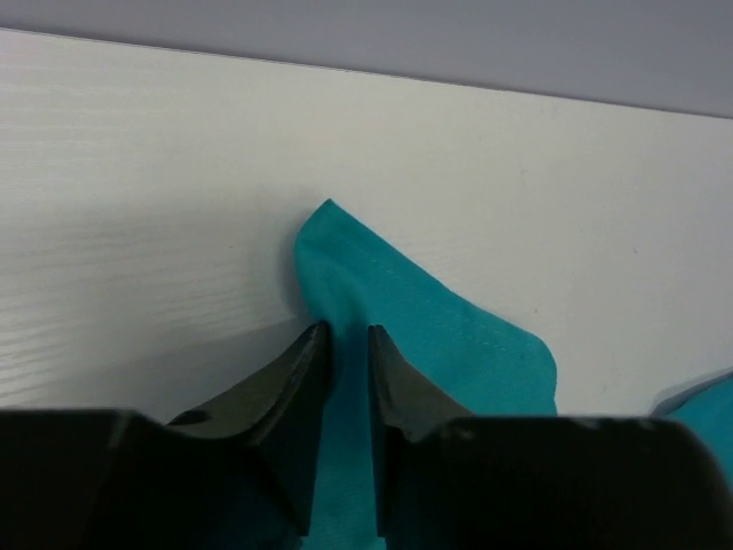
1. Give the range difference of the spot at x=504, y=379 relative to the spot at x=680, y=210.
-105 mm
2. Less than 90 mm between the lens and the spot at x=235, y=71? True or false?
false
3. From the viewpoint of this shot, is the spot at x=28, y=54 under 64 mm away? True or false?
false
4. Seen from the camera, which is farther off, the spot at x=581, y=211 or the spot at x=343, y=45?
the spot at x=581, y=211
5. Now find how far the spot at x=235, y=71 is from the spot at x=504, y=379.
164 mm
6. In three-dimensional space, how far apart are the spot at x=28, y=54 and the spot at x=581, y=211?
249 mm
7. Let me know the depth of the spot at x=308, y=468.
96 mm
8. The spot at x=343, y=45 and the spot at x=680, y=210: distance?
261 mm
